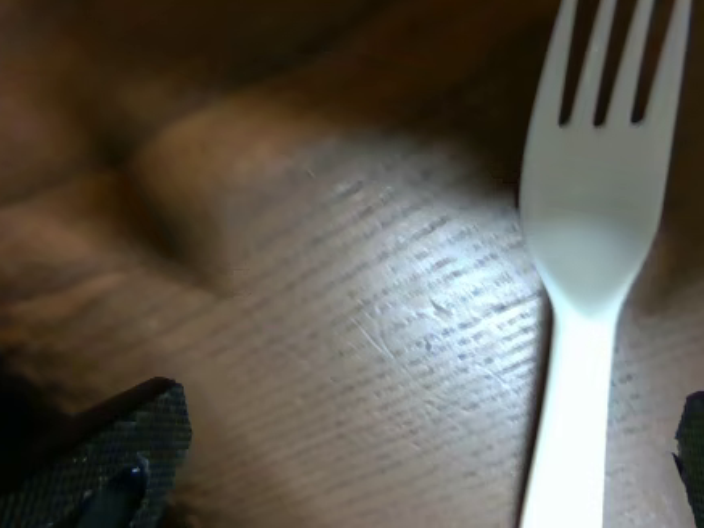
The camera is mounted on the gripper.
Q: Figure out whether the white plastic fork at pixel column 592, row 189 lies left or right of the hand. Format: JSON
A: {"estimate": "right"}
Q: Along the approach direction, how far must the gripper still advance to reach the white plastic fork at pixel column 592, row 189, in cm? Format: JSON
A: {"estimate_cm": 2.2}
